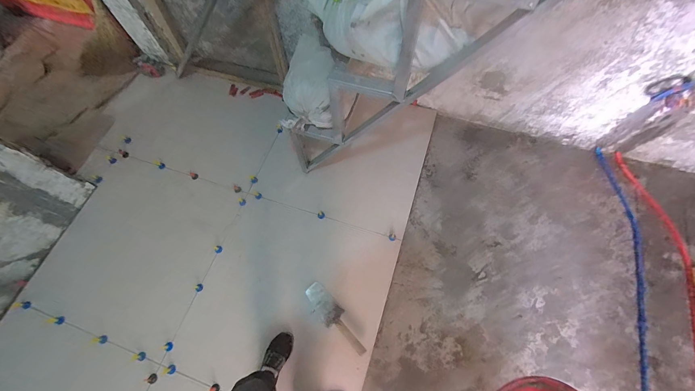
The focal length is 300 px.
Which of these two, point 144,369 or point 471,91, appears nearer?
point 144,369

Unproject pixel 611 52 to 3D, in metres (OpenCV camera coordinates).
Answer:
(0.924, -0.500, 1.046)

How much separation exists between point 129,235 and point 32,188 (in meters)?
0.370

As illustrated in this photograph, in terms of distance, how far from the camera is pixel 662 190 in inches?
53.06

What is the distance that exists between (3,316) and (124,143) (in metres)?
0.833

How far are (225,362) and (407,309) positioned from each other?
0.746m

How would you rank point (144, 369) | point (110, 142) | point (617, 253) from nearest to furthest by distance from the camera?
1. point (144, 369)
2. point (617, 253)
3. point (110, 142)

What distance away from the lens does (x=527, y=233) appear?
1.329 meters

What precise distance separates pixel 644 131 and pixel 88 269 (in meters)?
2.431

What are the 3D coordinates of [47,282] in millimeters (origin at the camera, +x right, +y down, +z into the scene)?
(-1214, 351, 1211)

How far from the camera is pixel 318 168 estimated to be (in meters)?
1.399

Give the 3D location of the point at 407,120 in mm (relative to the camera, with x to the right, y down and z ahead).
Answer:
(304, -380, 1517)

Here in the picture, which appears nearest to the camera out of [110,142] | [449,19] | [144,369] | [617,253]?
[449,19]

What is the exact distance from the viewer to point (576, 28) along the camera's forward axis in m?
1.004

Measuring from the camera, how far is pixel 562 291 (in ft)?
4.028

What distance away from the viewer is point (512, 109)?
1.407 metres

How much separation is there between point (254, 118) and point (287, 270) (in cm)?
95.5

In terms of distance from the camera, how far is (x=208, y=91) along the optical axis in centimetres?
166.4

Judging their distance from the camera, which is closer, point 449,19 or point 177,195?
point 449,19

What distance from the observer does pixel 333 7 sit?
0.743 meters

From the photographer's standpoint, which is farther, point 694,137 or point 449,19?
point 694,137

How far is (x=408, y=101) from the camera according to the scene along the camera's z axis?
2.700ft

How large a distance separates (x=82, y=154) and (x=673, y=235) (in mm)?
2715
